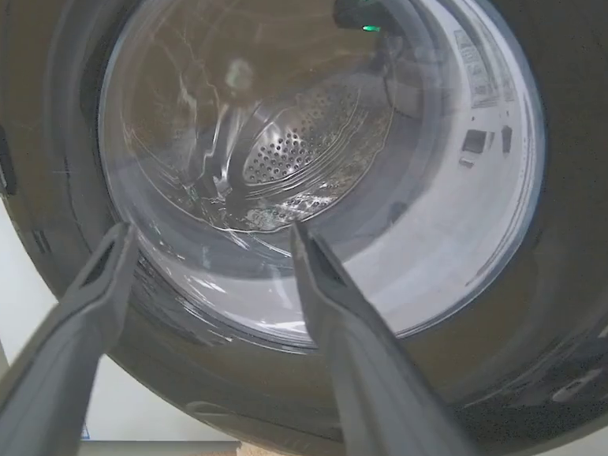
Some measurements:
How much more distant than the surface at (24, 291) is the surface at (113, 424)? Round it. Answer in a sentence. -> The camera's distance to the surface at (113, 424) is greater than its distance to the surface at (24, 291) by 13 cm.
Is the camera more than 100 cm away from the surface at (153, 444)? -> No.
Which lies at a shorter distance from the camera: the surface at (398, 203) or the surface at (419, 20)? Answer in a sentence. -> In the comparison between the surface at (398, 203) and the surface at (419, 20), the closer to the camera is the surface at (419, 20).
